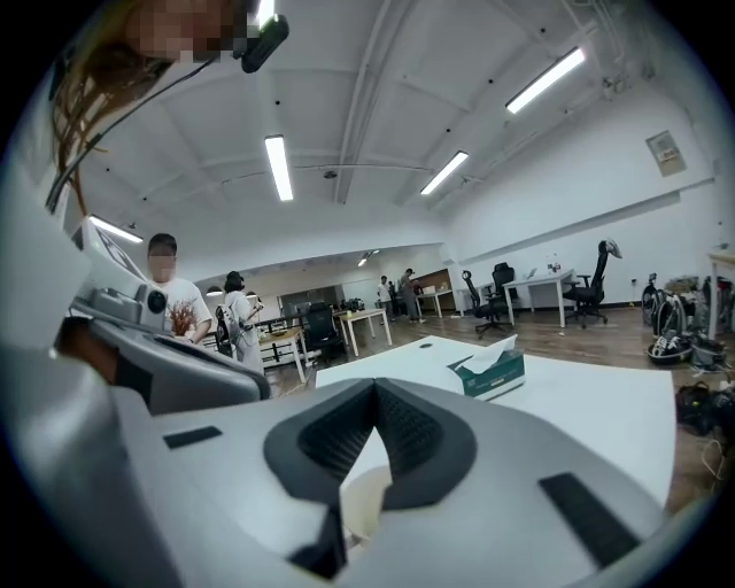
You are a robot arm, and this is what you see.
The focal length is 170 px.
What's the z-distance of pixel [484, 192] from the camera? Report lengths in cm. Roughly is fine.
Approximately 313 cm.
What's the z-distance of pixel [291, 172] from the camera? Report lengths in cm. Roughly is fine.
Approximately 259 cm.
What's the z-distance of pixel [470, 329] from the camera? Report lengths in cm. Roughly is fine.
Approximately 303 cm.
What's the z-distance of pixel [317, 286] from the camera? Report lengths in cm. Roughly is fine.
Approximately 472 cm.
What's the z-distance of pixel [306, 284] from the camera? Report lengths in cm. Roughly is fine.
Approximately 461 cm.
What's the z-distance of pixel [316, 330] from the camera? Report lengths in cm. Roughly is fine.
Approximately 309 cm.
